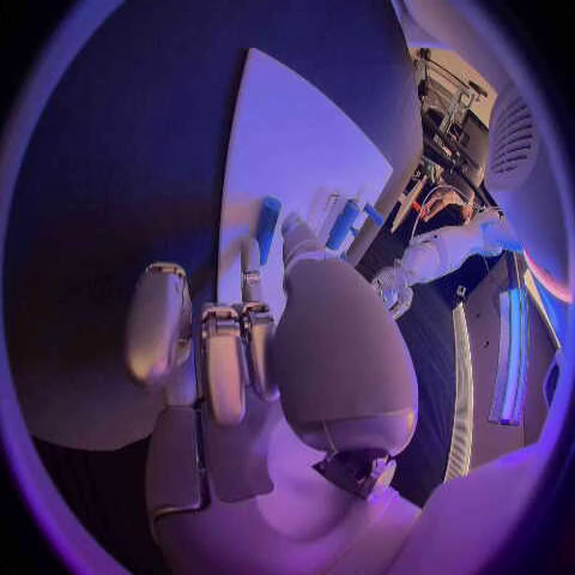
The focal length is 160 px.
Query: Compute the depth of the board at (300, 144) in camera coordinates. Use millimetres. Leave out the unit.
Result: 107
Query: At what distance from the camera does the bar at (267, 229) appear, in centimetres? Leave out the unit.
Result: 12.2
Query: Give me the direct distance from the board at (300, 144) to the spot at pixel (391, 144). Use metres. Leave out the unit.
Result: 0.238
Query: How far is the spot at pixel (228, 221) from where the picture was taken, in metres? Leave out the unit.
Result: 0.110
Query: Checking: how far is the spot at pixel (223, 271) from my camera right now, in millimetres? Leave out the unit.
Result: 139
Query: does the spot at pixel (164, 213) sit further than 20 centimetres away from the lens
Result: No
